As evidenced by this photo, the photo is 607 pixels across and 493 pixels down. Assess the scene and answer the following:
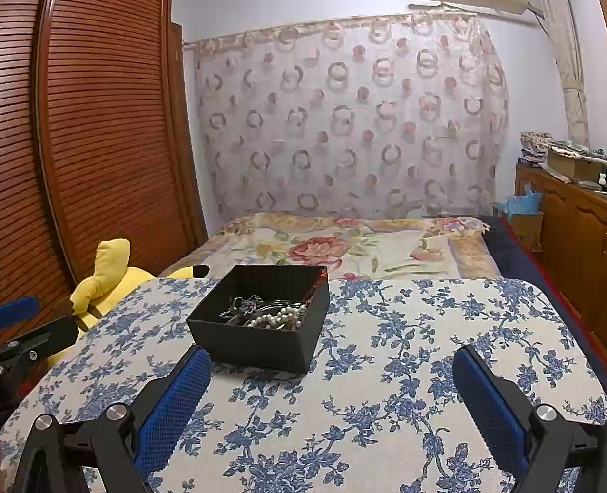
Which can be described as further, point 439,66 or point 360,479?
point 439,66

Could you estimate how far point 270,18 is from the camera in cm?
179.0

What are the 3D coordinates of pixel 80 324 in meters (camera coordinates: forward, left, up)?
(0.548, 0.534, -0.170)

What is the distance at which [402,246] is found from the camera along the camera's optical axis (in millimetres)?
1197

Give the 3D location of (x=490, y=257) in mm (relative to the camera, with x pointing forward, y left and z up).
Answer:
(1002, -721, -33)

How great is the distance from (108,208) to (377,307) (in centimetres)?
101.5

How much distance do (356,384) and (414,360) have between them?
65 mm

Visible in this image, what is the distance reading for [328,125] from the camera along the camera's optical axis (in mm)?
2020

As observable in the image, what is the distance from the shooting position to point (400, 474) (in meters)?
0.164

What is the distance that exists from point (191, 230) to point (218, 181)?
3.293 ft

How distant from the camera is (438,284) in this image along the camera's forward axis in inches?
15.33

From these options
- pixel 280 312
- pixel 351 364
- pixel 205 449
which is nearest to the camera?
pixel 205 449

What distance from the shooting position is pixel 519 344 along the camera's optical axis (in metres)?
0.253

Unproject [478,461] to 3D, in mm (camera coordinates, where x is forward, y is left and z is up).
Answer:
(154, -128, -161)

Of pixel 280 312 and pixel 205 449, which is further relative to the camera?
pixel 280 312

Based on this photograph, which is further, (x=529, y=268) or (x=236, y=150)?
(x=236, y=150)

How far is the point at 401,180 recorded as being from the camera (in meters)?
2.048

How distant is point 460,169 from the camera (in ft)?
6.176

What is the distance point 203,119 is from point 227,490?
2468mm

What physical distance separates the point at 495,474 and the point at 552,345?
0.179 metres

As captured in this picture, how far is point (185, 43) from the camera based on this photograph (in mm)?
1965

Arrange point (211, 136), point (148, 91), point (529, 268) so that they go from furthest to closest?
1. point (211, 136)
2. point (148, 91)
3. point (529, 268)

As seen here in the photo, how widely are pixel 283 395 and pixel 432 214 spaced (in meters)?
2.094
